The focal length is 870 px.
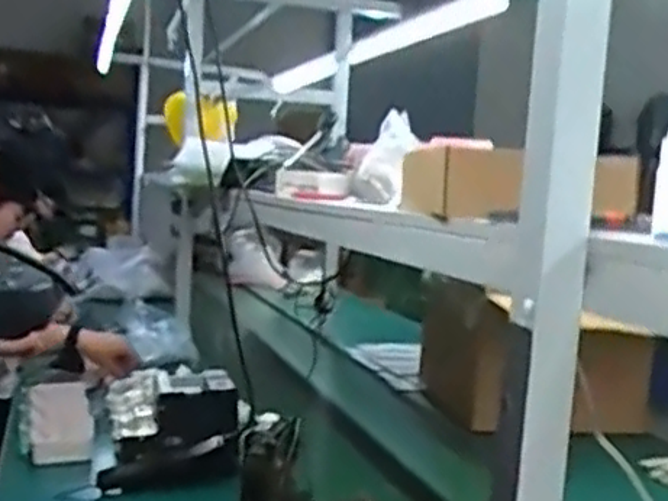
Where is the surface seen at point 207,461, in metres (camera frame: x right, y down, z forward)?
(-0.187, 0.313, 1.291)

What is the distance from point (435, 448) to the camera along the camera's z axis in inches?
77.79

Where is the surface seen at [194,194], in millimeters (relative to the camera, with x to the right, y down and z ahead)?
(-337, -135, 2115)

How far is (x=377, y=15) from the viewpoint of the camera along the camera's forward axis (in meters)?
2.62

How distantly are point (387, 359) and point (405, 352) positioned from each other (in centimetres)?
6.4

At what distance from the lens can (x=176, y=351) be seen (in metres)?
2.01

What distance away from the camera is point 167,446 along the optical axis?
1.32 meters

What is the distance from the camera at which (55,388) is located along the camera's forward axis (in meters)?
1.62

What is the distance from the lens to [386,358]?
2.19 m

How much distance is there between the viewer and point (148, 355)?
201.7 cm

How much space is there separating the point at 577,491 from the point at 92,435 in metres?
0.79

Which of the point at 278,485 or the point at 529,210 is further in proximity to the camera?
the point at 278,485

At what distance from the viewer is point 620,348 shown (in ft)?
5.16

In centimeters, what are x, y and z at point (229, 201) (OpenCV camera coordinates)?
(-22.7, -10.6, 189.8)

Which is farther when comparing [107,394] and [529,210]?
[107,394]

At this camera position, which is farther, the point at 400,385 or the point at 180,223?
the point at 180,223

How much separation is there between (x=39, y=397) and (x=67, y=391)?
48 millimetres

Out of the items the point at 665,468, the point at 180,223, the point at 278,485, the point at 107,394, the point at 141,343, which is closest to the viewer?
the point at 278,485

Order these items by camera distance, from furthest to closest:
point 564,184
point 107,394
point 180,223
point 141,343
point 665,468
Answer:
1. point 180,223
2. point 141,343
3. point 107,394
4. point 665,468
5. point 564,184

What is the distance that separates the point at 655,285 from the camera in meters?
0.73

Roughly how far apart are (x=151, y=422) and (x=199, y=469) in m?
0.11

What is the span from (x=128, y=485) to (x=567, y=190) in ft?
2.95

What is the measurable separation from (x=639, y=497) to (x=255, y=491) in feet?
1.69
